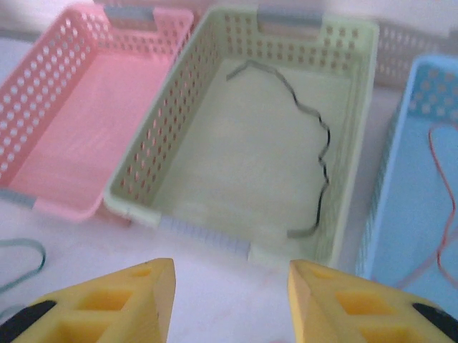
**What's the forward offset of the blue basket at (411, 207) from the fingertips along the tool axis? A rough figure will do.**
Close to 18 cm.

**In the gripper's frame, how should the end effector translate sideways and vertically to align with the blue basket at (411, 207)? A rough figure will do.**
The sideways and vertical offset from the gripper's axis to the blue basket at (411, 207) is 19 cm right and 9 cm down.

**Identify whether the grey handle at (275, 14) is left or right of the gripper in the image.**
Easy: right.

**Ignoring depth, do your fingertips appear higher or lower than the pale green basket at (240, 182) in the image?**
In the image, the fingertips appear lower than the pale green basket at (240, 182).

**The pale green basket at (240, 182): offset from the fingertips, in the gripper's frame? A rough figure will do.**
Go 1 cm right, 9 cm down and 22 cm forward.

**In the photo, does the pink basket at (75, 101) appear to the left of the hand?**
yes

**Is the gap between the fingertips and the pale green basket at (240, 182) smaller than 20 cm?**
no

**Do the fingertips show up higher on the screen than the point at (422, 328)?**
Yes.

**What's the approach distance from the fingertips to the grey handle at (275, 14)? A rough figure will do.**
Around 33 cm to go.

